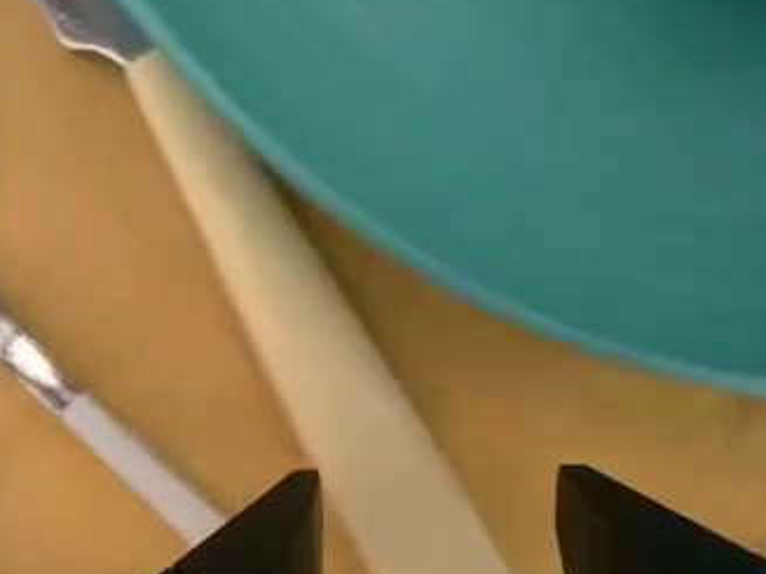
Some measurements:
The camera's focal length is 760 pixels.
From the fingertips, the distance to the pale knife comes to 0.9 inches.
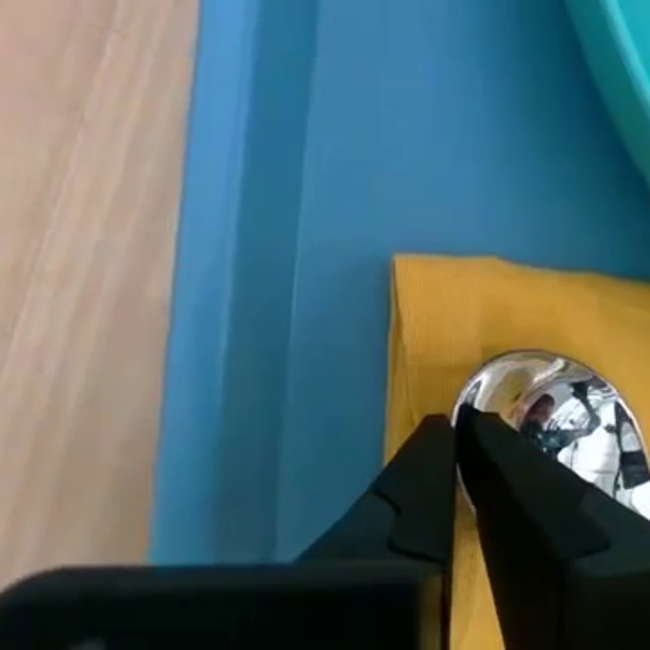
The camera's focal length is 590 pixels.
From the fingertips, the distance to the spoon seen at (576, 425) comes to 0.9 inches.
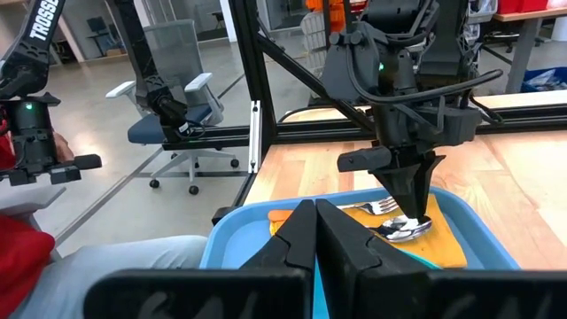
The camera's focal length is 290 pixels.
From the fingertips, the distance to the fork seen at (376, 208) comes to 12.7 inches.
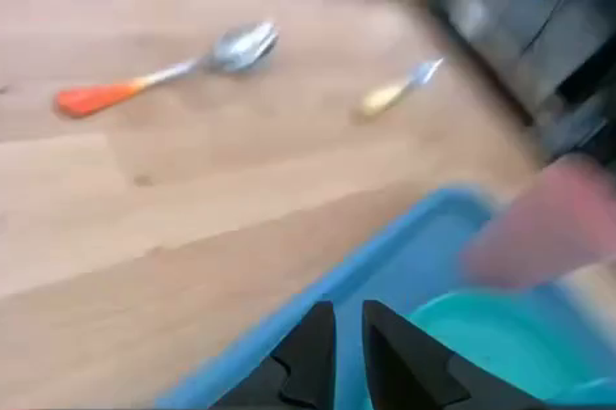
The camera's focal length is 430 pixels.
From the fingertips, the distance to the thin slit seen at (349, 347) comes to 7.1 inches.
